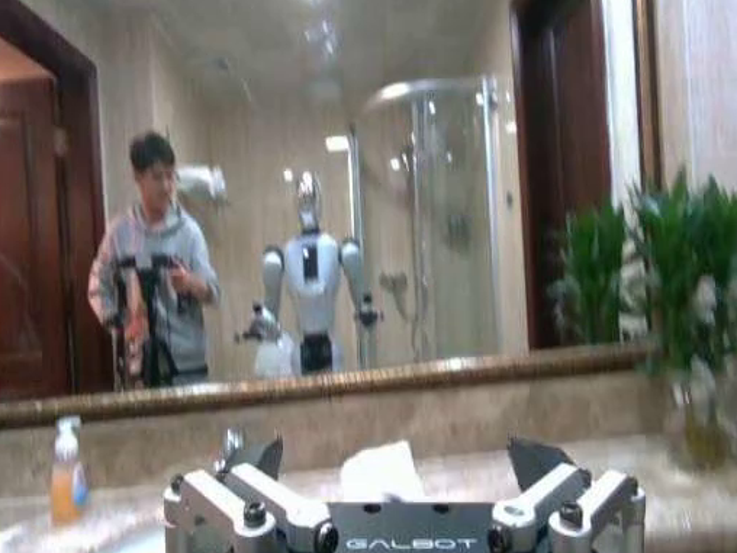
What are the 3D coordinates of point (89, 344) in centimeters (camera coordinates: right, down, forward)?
(-123.2, 22.6, 206.8)

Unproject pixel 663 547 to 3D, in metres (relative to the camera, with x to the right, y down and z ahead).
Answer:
(0.399, 0.275, 0.616)

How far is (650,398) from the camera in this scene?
91.3 cm

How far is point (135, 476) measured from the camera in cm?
91.4

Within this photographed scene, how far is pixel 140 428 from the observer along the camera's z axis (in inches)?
36.01

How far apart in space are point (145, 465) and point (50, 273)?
4.854 feet

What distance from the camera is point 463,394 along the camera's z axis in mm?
929

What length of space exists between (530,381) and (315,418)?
42.9cm

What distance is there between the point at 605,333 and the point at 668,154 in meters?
0.32

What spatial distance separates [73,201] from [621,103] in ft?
6.94

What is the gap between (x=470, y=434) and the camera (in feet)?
3.05

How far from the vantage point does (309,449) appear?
922 mm

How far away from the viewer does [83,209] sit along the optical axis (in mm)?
2054

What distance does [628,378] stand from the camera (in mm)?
918

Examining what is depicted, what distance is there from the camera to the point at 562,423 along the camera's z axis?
92.8 centimetres

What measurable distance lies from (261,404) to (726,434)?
826mm

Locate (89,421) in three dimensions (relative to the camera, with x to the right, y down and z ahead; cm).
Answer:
(-54.6, 21.3, 91.2)
